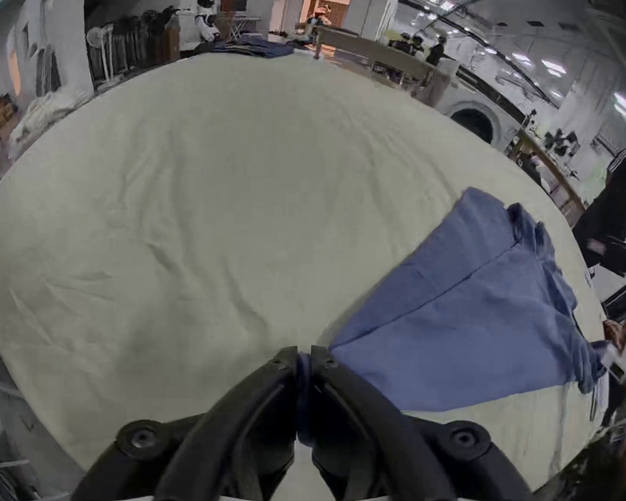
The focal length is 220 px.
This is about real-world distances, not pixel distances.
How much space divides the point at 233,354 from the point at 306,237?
0.11 metres

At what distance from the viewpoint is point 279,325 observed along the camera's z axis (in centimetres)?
14.3

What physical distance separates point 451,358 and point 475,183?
37.6 centimetres

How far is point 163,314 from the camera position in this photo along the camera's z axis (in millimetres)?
126

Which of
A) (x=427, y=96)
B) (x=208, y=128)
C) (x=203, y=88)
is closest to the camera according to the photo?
(x=208, y=128)

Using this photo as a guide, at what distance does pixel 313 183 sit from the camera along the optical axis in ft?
0.72

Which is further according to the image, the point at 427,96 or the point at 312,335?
the point at 427,96

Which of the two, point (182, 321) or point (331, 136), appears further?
point (331, 136)

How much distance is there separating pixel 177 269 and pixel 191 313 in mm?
36

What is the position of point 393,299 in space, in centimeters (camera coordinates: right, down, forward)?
(6.6, 4.0, 17.2)

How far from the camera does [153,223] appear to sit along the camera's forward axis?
6.18 inches

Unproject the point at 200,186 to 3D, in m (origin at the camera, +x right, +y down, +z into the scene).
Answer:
(-0.104, -0.060, 0.185)

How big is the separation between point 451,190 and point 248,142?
0.987 ft

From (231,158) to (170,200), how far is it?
0.270 ft

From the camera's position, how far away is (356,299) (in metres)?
0.17

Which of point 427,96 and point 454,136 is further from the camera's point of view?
point 427,96

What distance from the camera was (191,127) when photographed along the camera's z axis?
235mm

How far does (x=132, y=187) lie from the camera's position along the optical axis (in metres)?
0.17

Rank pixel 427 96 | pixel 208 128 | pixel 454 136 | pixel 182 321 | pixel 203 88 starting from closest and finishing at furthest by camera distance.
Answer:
pixel 182 321 < pixel 208 128 < pixel 203 88 < pixel 454 136 < pixel 427 96

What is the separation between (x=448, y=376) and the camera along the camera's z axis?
0.432 ft

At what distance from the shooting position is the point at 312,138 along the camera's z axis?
0.885ft

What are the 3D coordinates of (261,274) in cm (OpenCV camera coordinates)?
(-3.7, 1.7, 15.8)

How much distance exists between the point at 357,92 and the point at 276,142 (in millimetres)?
399
